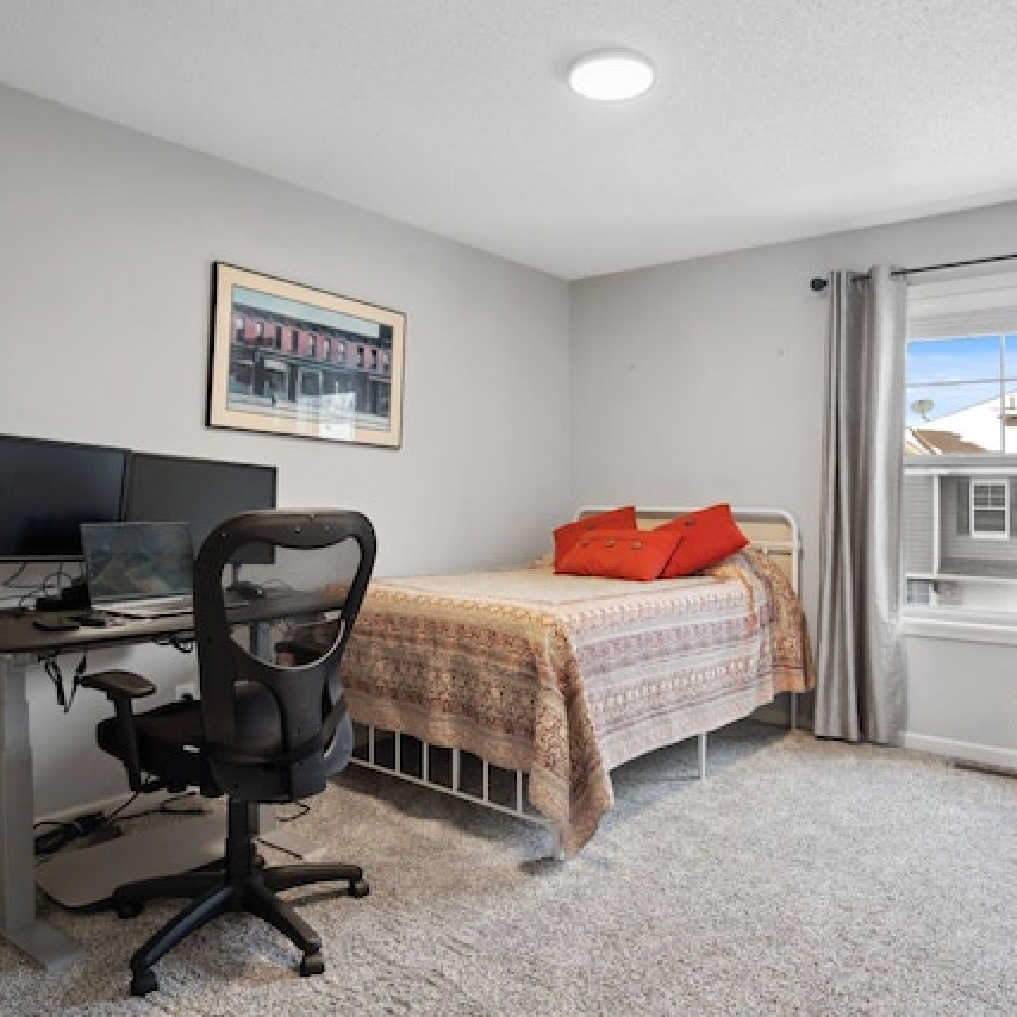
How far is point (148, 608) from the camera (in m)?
2.422
